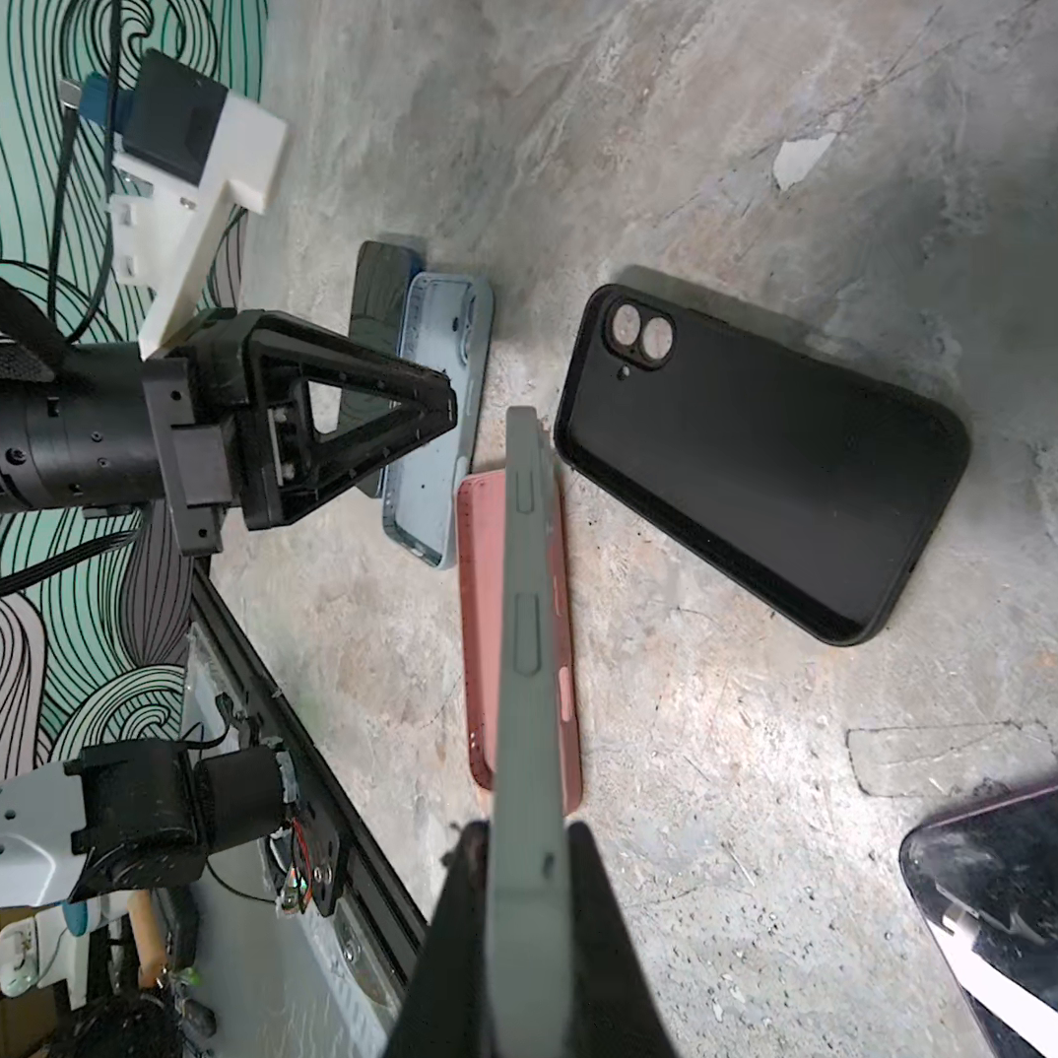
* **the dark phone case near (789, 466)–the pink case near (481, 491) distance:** 16.9 centimeters
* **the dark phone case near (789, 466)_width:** 7.4 centimeters
